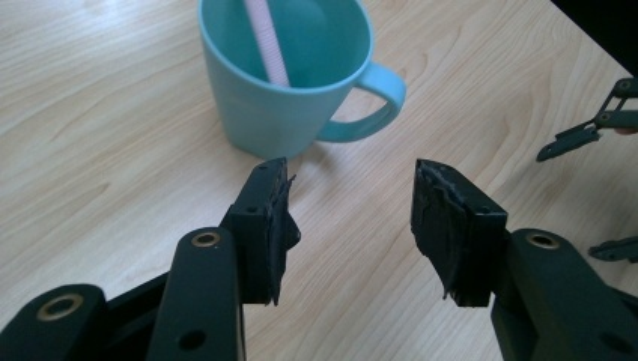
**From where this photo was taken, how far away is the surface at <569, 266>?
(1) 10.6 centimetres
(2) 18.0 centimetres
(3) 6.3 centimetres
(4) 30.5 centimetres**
3

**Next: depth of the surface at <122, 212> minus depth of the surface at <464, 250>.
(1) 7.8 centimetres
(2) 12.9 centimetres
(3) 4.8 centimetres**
2

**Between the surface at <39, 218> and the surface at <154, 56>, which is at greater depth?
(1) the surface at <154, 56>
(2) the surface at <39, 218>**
1

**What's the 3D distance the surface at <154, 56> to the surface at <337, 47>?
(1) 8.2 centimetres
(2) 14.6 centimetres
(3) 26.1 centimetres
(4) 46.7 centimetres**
2

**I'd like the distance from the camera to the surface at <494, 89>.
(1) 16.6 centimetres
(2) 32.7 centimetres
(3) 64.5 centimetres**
2

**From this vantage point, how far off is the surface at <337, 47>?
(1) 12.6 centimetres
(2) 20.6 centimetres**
2

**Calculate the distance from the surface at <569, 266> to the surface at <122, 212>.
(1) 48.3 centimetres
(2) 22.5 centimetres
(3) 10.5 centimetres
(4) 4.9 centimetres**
2

